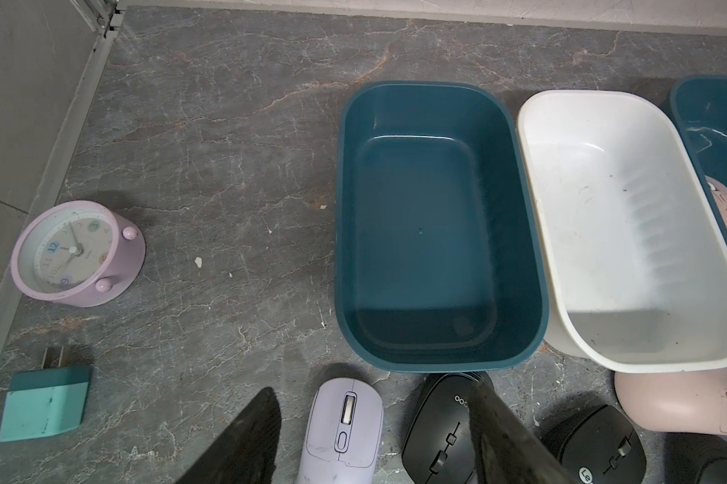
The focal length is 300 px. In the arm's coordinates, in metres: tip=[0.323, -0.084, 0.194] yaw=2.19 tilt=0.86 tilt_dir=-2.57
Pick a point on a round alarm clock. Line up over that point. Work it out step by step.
Round alarm clock: pixel (78, 253)
Going straight down, the gripper lands at: (364, 385)
Error right in the picture ≈ -0.251 m
Error up in the picture ≈ 0.098 m
Picture right, in the arm's axes = (cos(yaw), sin(yaw)) = (cos(2.19), sin(2.19)) = (-0.580, 0.814)
Picture up, in the arm's axes = (-sin(yaw), cos(yaw)) = (-0.814, -0.580)
Move = error right · picture right + error up · picture up = -0.251 · (-0.580, 0.814) + 0.098 · (-0.814, -0.580) = (0.066, -0.261) m
Target = tip + move = (0.323, -0.084) + (0.066, -0.261) = (0.389, -0.345) m
Distance to move = √(0.066² + (-0.261)²) = 0.269 m
Lined up to begin with (within 0.02 m)? 0.269 ≥ 0.02, so no
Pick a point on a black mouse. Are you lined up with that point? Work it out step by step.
Black mouse: pixel (596, 446)
Going straight down, the gripper lands at: (364, 385)
Error right in the picture ≈ 0.183 m
Error up in the picture ≈ -0.042 m
Picture right, in the arm's axes = (cos(yaw), sin(yaw)) = (cos(2.19), sin(2.19)) = (-0.580, 0.814)
Picture up, in the arm's axes = (-sin(yaw), cos(yaw)) = (-0.814, -0.580)
Move = error right · picture right + error up · picture up = 0.183 · (-0.580, 0.814) + (-0.042) · (-0.814, -0.580) = (-0.072, 0.173) m
Target = tip + move = (0.323, -0.084) + (-0.072, 0.173) = (0.251, 0.089) m
Distance to move = √((-0.072)² + 0.173²) = 0.187 m
Lined up (within 0.02 m)? 0.187 ≥ 0.02, so no
